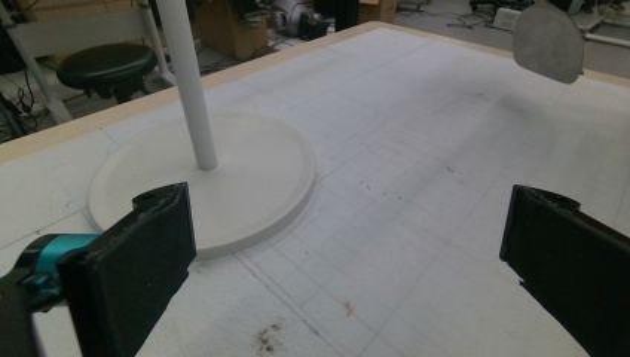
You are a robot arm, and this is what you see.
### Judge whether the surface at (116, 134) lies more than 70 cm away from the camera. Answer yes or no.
no

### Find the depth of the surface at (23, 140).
37.2 cm

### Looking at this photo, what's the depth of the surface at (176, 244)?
7.9 cm

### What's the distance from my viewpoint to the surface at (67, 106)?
169.6 cm

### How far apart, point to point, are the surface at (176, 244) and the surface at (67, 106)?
210.0 cm

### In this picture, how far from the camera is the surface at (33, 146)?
36.2 cm

